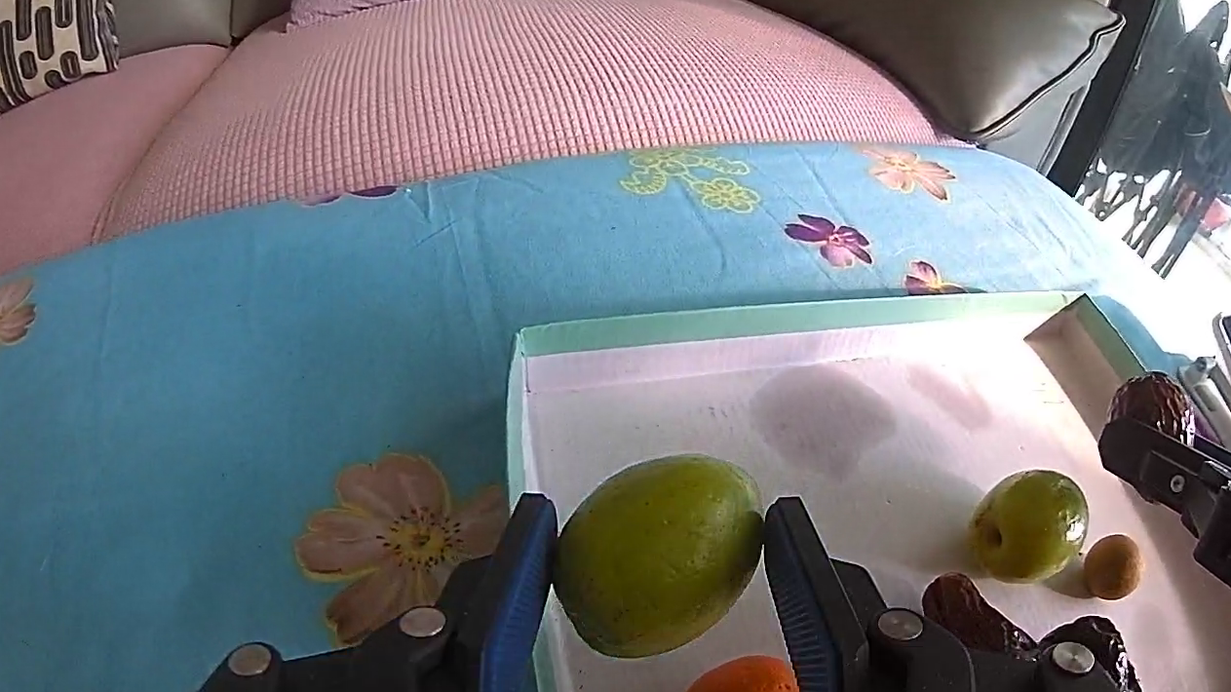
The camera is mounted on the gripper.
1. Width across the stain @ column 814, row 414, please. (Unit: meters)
around 0.046 m
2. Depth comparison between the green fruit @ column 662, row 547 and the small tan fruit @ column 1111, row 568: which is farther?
the small tan fruit
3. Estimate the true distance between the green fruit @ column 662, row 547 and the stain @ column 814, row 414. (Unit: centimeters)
around 13.0 cm
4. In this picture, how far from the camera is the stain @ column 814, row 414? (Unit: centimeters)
around 22.2 cm
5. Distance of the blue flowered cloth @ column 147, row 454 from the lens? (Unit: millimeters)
around 166 mm
